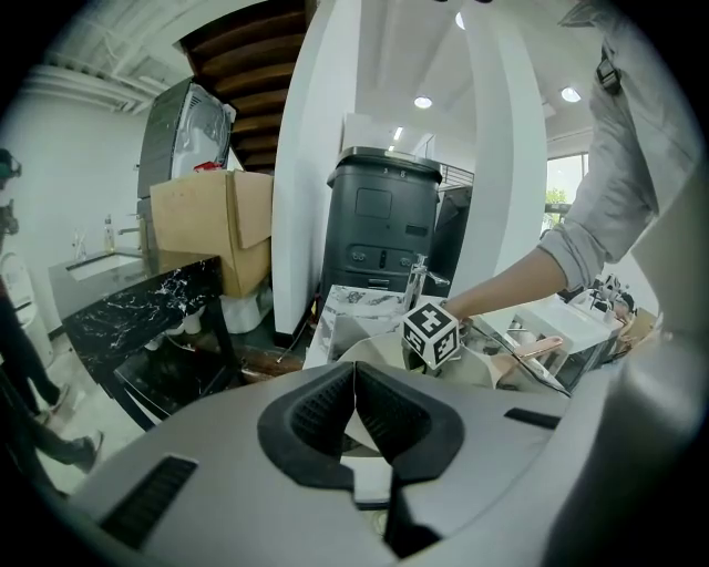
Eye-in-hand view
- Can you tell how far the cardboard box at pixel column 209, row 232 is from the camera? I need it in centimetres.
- 47.0 cm
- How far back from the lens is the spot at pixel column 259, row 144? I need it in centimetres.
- 164.9 cm
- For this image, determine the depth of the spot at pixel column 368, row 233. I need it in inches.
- 30.5 in
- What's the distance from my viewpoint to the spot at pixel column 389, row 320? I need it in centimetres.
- 43.4 cm
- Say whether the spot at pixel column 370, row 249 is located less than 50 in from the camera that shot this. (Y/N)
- Y
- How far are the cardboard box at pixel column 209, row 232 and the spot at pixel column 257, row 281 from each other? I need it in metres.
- 0.299 m
